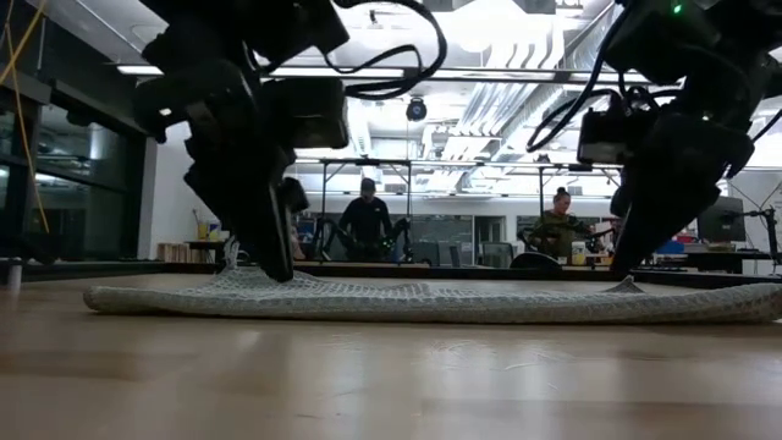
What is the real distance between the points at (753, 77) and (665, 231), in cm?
13.8
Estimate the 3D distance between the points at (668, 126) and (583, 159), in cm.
12.3
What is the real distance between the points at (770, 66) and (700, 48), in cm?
6.2
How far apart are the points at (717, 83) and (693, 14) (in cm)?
5.8
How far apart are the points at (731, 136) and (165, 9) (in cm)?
40.7
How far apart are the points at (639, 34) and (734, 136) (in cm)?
11.5
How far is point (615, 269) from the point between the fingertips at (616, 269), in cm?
0.4
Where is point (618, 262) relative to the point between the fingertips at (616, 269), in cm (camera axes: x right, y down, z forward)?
-0.1, -0.7, -0.5
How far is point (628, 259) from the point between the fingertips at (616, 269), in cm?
1.3
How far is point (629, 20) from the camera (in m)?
0.324
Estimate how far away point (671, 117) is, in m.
0.262
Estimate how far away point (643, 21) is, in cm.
30.6
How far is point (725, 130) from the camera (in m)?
0.248
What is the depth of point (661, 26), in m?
0.306
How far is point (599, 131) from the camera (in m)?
0.341
